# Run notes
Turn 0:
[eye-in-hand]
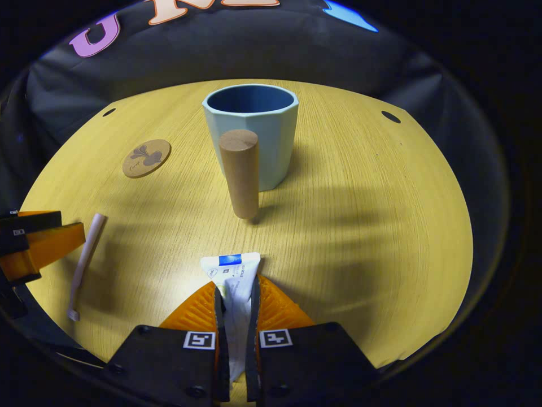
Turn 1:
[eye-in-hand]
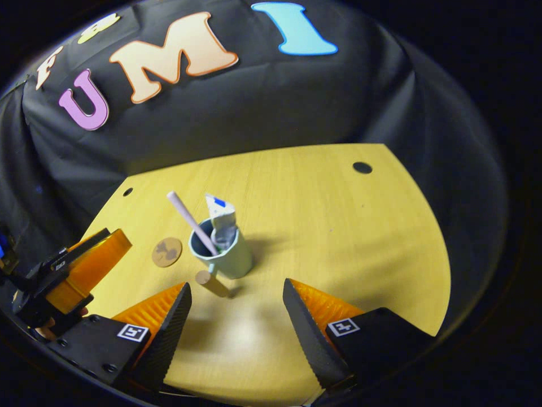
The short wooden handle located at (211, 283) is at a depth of 201 mm.
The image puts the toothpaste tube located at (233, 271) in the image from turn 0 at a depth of 129 mm.
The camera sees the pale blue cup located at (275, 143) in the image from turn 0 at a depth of 141 mm.
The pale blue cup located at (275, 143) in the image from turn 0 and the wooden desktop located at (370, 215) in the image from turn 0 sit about 139 mm from each other.
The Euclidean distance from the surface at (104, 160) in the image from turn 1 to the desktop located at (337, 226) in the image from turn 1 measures 819 mm.
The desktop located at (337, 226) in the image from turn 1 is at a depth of 344 mm.
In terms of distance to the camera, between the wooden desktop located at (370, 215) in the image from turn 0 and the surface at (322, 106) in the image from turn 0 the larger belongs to the surface at (322, 106) in the image from turn 0.
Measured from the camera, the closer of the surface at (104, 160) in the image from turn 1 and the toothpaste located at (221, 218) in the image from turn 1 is the toothpaste located at (221, 218) in the image from turn 1.
